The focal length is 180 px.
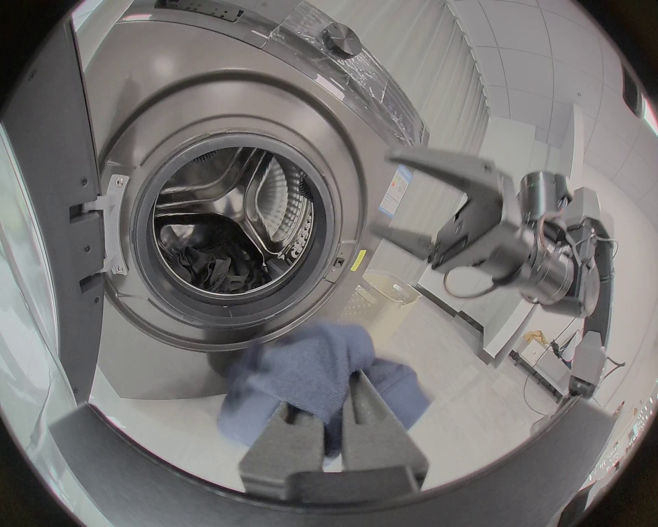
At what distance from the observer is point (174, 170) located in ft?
0.500

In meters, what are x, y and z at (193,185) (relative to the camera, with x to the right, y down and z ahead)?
(-0.356, -0.207, 0.376)

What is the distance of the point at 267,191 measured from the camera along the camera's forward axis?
50.4 centimetres

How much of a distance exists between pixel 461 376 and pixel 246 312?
4.533 feet

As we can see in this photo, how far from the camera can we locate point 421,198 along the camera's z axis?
142.8 centimetres

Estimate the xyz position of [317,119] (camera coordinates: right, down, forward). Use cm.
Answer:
(-1.6, -20.6, 21.2)

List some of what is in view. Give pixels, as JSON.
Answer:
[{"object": "blue cloth", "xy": [308, 367]}]

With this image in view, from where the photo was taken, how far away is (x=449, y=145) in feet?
4.175

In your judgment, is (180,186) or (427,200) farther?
(427,200)

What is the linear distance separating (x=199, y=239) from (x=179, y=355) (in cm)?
33.4

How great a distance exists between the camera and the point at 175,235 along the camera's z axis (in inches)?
16.33

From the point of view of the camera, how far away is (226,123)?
16.0 centimetres

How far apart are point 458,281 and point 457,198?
3.497ft

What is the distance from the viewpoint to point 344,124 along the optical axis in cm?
23.0

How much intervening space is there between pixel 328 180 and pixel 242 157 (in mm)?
317

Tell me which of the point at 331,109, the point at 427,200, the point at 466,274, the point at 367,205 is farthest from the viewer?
the point at 466,274

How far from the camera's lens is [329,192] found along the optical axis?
28.8 cm

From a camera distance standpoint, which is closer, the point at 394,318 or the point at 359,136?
the point at 359,136
